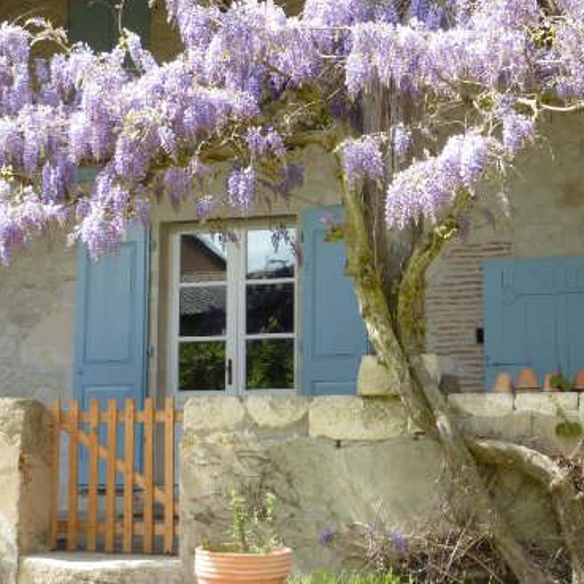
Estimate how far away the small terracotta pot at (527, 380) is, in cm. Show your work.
Endpoints: (515, 386), (539, 386)
Real span ≈ 11.7 cm
Apparent span = 539 − 515 = 24 px
Focal length ≈ 1060 px
Distance = focal length × real span ÷ apparent span = 1060 × 11.7 ÷ 24 = 516.8 cm
